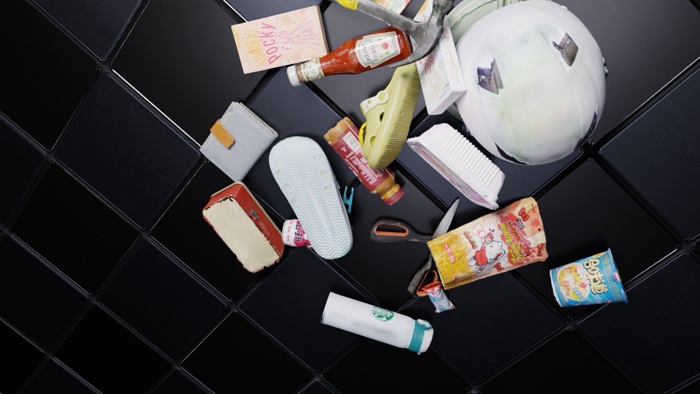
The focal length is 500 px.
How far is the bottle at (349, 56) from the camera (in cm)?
83.0
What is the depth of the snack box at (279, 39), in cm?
86.8
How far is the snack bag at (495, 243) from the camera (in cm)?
92.0
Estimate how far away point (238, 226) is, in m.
0.94
